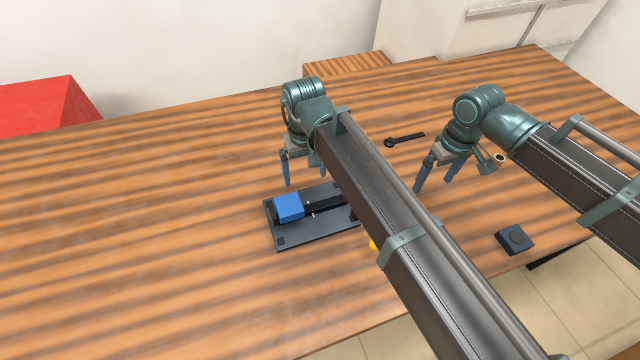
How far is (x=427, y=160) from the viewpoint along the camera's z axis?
2.033 feet

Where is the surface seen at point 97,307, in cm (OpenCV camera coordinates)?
(-46.9, 26.9, 61.2)

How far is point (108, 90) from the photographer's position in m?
1.535

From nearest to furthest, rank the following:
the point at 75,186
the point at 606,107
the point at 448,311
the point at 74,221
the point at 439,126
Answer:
1. the point at 448,311
2. the point at 74,221
3. the point at 75,186
4. the point at 439,126
5. the point at 606,107

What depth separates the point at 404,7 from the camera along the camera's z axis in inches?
52.64

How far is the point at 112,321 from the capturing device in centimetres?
59.7

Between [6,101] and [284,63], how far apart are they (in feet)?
4.124

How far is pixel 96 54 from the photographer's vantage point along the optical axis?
4.554 ft

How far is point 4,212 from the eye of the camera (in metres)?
0.735

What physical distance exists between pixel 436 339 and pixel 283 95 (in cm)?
42.1

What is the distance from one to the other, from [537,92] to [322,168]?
963 millimetres

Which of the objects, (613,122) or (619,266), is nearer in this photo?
(613,122)

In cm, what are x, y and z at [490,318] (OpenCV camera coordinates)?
(16.4, 13.3, 27.8)

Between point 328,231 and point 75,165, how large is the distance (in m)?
0.748

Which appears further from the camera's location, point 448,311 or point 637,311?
point 637,311

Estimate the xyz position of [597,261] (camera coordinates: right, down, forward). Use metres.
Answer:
(1.539, 0.452, 1.610)

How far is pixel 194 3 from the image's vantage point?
136.7 centimetres

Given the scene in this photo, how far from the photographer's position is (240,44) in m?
1.590

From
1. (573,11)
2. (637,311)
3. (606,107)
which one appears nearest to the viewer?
(606,107)

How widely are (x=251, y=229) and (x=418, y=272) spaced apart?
0.508 metres

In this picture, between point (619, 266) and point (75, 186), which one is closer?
point (75, 186)

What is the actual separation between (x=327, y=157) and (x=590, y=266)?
193.9 centimetres

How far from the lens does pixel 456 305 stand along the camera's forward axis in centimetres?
28.5
